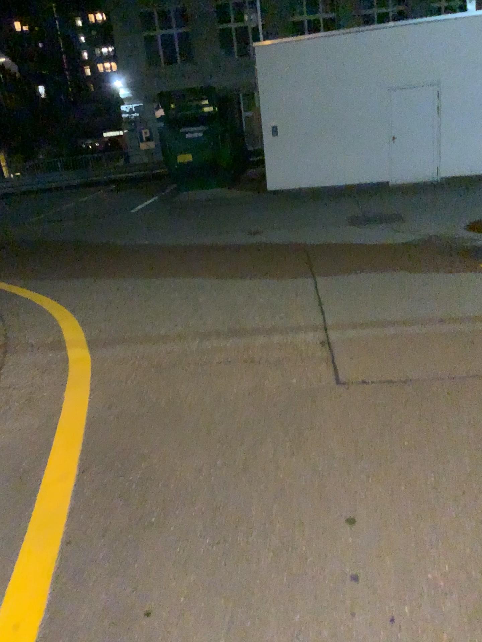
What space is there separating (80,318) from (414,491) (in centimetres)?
353

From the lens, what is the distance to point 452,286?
4.65m

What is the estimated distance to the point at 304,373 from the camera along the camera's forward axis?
127 inches

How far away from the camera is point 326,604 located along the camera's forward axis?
1677 millimetres

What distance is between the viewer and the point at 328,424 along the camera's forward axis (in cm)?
265

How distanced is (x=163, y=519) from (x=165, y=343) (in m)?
1.99

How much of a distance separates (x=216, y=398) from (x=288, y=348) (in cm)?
80

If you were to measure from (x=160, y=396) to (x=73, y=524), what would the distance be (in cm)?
108

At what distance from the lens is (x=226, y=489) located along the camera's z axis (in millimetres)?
2262

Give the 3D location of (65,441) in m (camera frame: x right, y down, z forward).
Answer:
(-0.91, 0.67, 2.80)

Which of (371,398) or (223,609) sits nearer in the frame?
(223,609)

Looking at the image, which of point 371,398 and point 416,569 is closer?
point 416,569

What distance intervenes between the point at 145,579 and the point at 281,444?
35.9 inches

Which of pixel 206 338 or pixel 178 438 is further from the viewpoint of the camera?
pixel 206 338

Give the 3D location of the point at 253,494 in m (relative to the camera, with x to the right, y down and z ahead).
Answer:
(0.06, 0.74, 2.21)

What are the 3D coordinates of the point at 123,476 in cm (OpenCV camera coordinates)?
(-53, 74, 243)

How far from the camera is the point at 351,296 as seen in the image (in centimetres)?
470

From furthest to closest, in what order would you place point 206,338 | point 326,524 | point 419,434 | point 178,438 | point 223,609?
point 206,338 → point 178,438 → point 419,434 → point 326,524 → point 223,609

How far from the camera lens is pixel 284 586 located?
1.76 metres

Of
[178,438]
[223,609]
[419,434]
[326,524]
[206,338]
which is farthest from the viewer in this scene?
[206,338]

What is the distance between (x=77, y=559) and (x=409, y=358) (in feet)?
7.16

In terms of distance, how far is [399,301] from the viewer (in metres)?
4.41

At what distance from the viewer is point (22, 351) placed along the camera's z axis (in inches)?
167
